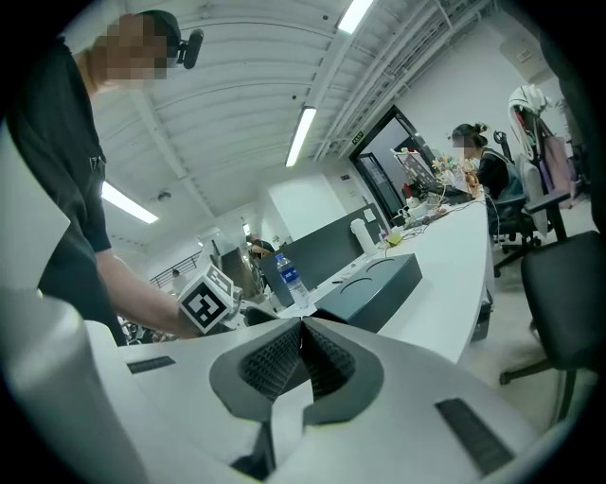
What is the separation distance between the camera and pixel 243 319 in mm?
223

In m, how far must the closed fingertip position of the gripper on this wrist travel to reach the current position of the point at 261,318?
0.213

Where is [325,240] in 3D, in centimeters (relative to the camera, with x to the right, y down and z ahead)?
(10.8, -1.7, 70.7)

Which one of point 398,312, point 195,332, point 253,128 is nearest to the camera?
point 195,332

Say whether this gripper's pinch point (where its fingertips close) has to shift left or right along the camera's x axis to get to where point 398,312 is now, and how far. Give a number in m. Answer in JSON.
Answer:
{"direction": "right", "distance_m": 0.198}

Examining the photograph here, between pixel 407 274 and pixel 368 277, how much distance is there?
9.1 centimetres

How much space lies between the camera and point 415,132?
82.50 inches

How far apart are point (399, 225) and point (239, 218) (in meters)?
3.857

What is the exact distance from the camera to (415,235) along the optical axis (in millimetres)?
594

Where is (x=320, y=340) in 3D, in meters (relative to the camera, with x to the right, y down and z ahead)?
(0.011, 0.062, 0.081)

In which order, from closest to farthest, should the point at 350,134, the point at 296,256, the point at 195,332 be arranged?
the point at 195,332, the point at 296,256, the point at 350,134

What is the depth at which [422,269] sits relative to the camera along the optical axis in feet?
1.057

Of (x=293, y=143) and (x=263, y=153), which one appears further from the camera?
(x=263, y=153)

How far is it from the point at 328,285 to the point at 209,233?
3909 millimetres

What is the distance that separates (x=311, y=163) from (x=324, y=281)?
3340 mm

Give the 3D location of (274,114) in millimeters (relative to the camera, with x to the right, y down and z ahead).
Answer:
(-439, -1926, 1672)

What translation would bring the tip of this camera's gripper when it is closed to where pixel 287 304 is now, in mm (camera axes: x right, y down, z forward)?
(-64, 213, 486)

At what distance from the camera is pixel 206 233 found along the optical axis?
3.431m

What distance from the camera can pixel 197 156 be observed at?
5.276 feet

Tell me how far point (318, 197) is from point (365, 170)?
1.869m

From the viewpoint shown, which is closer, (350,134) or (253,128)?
(253,128)

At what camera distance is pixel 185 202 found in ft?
7.532

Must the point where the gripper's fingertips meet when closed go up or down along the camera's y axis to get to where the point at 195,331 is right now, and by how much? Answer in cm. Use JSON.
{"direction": "down", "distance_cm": 8.0}

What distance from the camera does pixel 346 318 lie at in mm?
221

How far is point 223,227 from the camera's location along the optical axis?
358.2cm

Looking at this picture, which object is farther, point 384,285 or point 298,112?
point 298,112

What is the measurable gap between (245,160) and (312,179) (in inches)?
59.95
